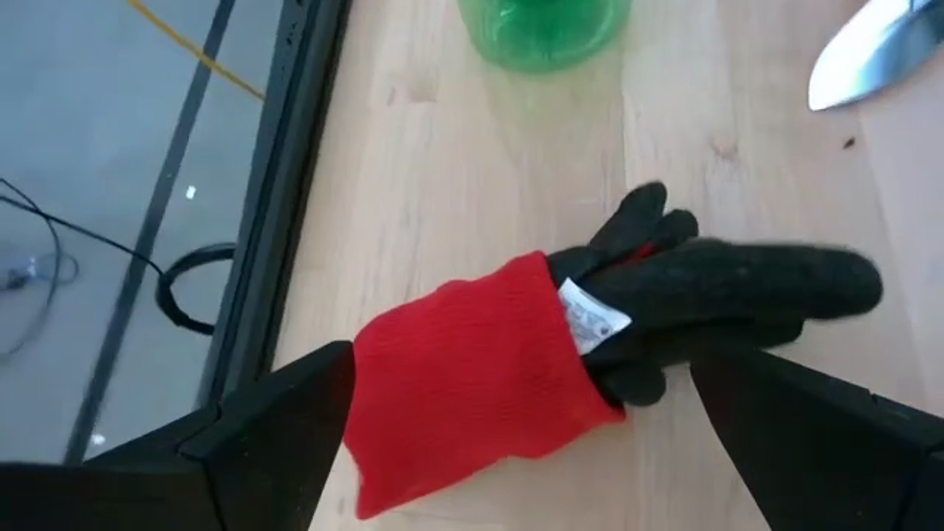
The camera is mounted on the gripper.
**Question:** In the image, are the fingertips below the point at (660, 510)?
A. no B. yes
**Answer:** A

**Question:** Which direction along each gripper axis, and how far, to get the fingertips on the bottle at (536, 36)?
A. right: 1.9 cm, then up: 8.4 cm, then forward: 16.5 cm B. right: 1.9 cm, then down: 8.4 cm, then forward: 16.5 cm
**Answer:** A

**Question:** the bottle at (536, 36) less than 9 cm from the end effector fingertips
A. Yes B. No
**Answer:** B

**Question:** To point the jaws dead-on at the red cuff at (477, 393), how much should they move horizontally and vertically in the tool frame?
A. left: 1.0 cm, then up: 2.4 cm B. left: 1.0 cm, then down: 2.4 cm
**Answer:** B

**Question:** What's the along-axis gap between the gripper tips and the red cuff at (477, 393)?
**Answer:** 1.9 cm

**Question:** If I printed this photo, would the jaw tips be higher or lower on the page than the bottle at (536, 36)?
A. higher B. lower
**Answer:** B

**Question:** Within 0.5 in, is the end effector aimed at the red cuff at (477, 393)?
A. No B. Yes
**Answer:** A

